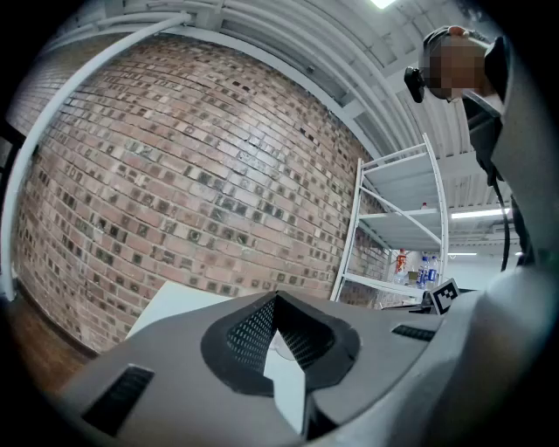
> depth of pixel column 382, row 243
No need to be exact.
About 118 centimeters
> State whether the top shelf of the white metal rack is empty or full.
The top shelf of the white rack looks empty.
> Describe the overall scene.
A wide-angle view looks past a grey and black gripper towards a large brick wall under a white ceiling with exposed beams. A white metal shelving rack stands to the right with a few items low down, including blue and red ones. Someone with a blurred face is at the upper right edge.
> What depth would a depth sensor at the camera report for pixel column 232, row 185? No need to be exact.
About 58 centimeters
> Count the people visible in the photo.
There is one person visible, at the upper right.
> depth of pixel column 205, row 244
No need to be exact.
About 52 centimeters
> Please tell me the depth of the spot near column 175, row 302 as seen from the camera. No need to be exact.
About 33 centimeters
